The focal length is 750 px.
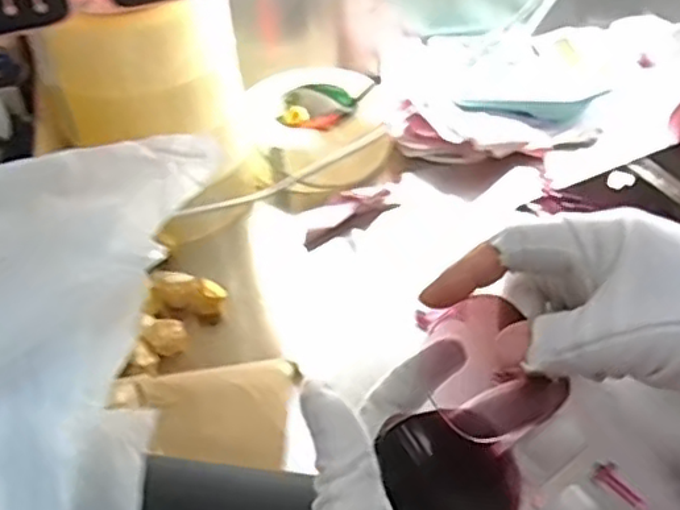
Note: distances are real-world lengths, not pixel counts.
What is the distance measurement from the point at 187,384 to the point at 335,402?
219 millimetres

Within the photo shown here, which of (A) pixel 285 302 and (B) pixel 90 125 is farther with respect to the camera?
(A) pixel 285 302

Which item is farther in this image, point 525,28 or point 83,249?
point 525,28

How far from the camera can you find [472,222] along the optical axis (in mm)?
650

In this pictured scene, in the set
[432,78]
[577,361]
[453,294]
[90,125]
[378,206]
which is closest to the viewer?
[577,361]

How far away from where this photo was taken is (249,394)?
449mm

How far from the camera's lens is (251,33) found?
0.74 meters

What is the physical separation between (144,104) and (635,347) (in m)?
0.39

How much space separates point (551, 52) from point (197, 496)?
54.8 cm

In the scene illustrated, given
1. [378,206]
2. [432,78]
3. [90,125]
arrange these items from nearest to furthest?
[90,125]
[378,206]
[432,78]

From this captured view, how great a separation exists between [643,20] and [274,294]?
1.540 feet

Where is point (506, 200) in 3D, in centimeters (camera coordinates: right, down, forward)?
(14.3, -4.6, 64.0)

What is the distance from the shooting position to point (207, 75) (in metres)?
0.54

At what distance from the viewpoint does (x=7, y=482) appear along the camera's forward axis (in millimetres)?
313

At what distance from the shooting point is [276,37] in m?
0.75

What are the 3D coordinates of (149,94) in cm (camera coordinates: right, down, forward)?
(-13.4, -11.3, 52.6)

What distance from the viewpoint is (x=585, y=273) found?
0.28m

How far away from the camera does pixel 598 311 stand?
0.26m

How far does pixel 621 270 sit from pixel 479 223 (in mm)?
388

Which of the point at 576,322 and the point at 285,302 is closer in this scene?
the point at 576,322

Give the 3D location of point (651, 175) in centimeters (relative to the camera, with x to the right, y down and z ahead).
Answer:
(21.8, -5.5, 52.3)

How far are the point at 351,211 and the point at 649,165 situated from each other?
22.3 centimetres

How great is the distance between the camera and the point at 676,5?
38.84 inches
